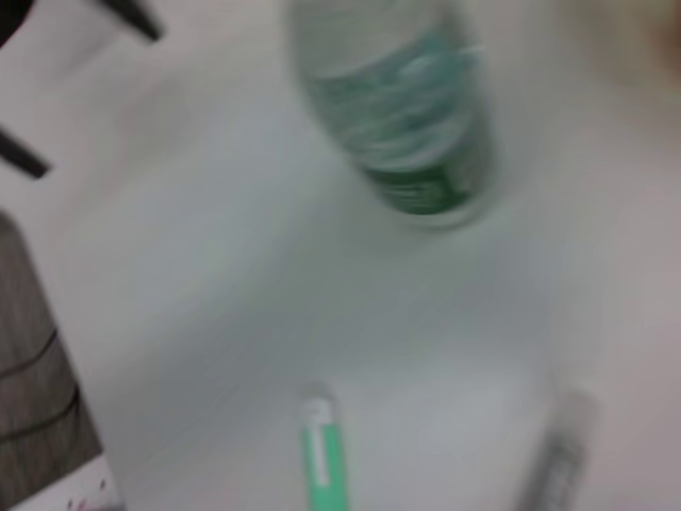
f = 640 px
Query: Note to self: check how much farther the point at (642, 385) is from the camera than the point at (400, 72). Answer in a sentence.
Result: The difference in camera distance, the point at (642, 385) minus the point at (400, 72), is 71 millimetres.
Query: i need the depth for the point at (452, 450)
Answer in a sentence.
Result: The estimated depth of the point at (452, 450) from the camera is 275 millimetres.
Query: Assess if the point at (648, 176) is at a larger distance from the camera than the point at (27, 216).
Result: No
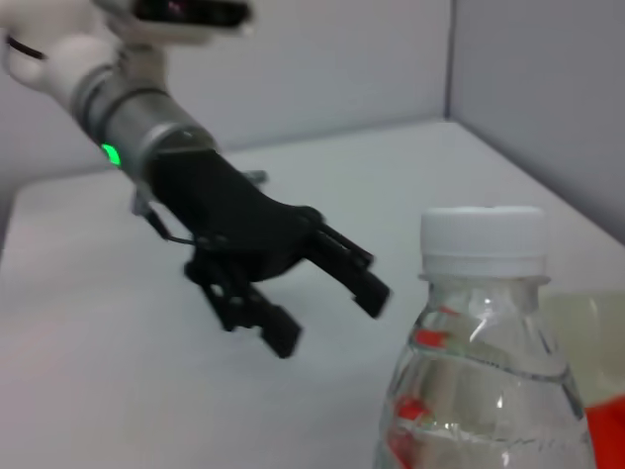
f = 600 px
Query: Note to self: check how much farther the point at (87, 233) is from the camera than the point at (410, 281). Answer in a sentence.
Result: The difference in camera distance, the point at (87, 233) minus the point at (410, 281), is 97 millimetres.
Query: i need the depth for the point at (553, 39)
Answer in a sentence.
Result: The estimated depth of the point at (553, 39) from the camera is 651 millimetres.
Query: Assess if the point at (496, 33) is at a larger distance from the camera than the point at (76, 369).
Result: Yes
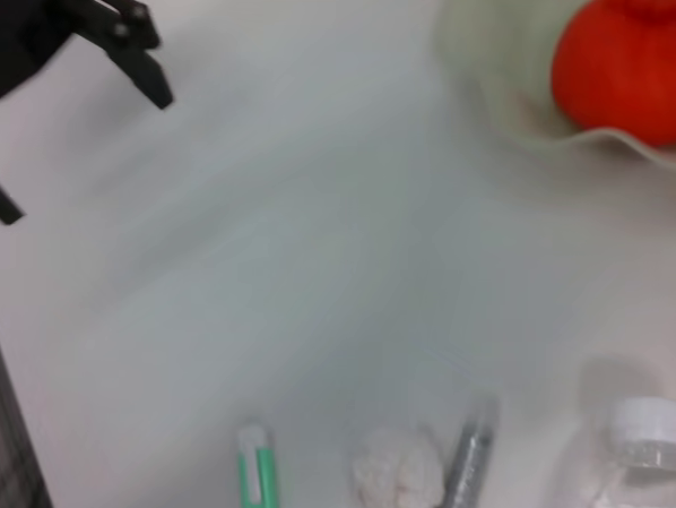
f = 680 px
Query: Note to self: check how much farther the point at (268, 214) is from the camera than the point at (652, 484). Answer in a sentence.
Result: The difference in camera distance, the point at (268, 214) minus the point at (652, 484), is 123 millimetres.
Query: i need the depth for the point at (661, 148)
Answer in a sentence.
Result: The estimated depth of the point at (661, 148) from the camera is 330 millimetres.
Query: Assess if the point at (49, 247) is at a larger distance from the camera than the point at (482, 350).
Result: Yes
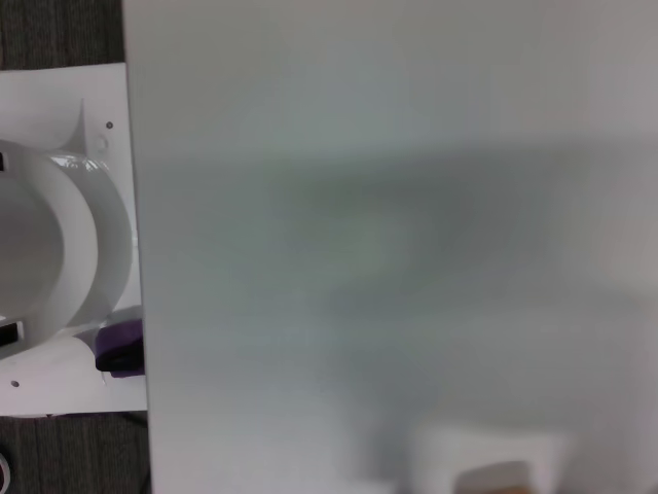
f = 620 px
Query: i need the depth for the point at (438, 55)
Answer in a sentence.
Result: The estimated depth of the point at (438, 55) from the camera is 183 millimetres.
